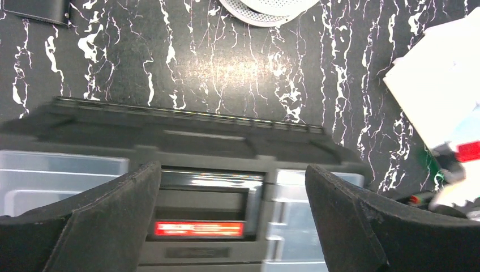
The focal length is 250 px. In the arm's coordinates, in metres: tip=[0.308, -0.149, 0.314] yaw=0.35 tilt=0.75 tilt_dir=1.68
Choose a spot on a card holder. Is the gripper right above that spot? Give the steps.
Card holder: pixel (57, 12)
Spot straight below the gripper: (197, 122)
Error right in the picture ~ -0.199 m
Error up in the picture ~ 0.164 m
Picture right, in the arm's axes = (cos(yaw), sin(yaw)) = (cos(0.35), sin(0.35)) = (0.939, 0.343)
Picture up, in the arm's axes = (-sin(yaw), cos(yaw)) = (-0.343, 0.939)
Move = error right * picture right + error up * picture up = -0.199 * (0.939, 0.343) + 0.164 * (-0.343, 0.939) = (-0.243, 0.086) m
Target = tip + move = (0.308, -0.149) + (-0.243, 0.086) = (0.065, -0.063) m
Distance to move = sqrt((-0.243)**2 + 0.086**2) = 0.258 m
Lined up (within 0.02 m)? 0.258 >= 0.02, so no
